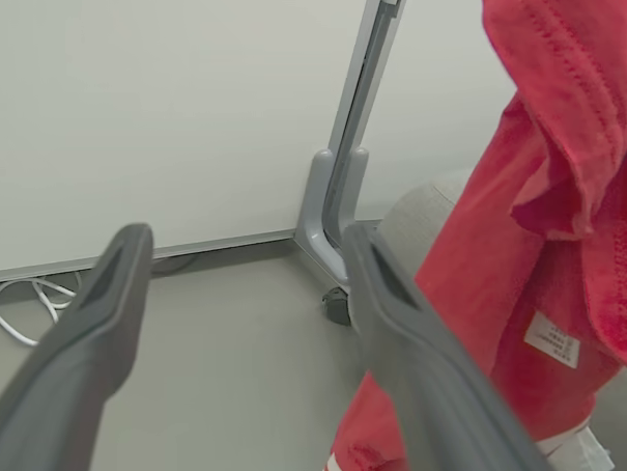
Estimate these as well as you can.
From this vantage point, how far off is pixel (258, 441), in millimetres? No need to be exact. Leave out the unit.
656

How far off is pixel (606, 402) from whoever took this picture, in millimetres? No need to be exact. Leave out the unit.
426

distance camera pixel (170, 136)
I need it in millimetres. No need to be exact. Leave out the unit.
706

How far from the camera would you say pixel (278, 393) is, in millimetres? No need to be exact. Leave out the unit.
728

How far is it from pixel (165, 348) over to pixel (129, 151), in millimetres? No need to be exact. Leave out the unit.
293

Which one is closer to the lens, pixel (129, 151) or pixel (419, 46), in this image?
pixel (129, 151)

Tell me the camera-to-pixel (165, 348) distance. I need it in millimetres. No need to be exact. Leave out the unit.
744

